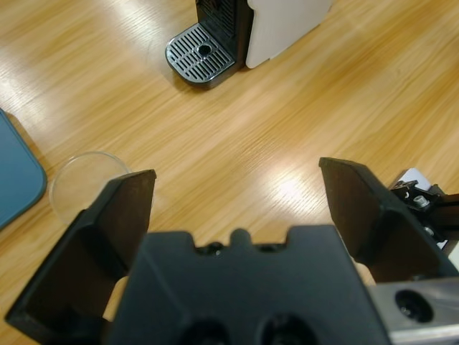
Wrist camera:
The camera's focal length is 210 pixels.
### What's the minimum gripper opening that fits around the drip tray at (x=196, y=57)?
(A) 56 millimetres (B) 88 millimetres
(B)

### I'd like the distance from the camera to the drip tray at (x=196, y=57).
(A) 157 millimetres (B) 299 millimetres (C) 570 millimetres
(B)

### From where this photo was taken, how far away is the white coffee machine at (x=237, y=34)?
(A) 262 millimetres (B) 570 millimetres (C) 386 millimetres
(A)

